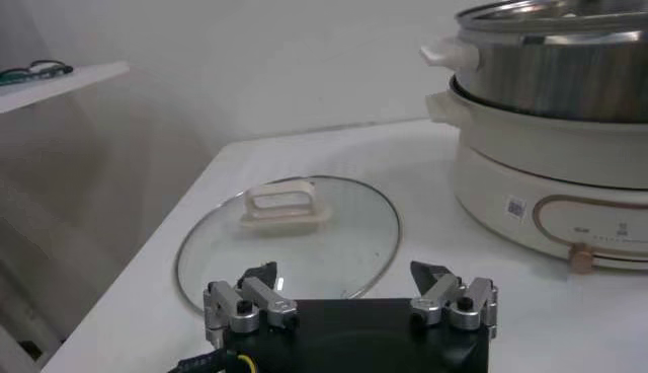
### Which of the two, the spot at pixel <33, 265> or the spot at pixel <173, 345>, is further from the camera? Reply in plain English.
Looks like the spot at pixel <33, 265>.

### If you measured straight from the spot at pixel <3, 146> to the spot at pixel <336, 276> with a ruler, what would you get? Reply in plain English.
It comes to 94.3 cm.

### I'd like to know how much farther the spot at pixel <361, 174> is than the spot at pixel <336, 276> from where the camera is. Reply in plain English.
Roughly 18.5 cm farther from the camera.

### What's the depth to the spot at pixel <326, 272>? Reply in plain English.
The spot at pixel <326, 272> sits about 36.5 cm away.

### How far does the spot at pixel <3, 146> lie from the point of view of this shot? Reply in plain English.
About 80.8 cm.

### need distance the spot at pixel <326, 272> to the spot at pixel <33, 265>
Reply in plain English.
I get 111.8 cm.

### Could you estimate how far the spot at pixel <221, 133> is from the camera? Reply in plain English.
It's 76.1 cm away.

### How distant is the spot at pixel <221, 133> from the spot at pixel <173, 345>? Reply in plain English.
The distance is about 53.6 cm.

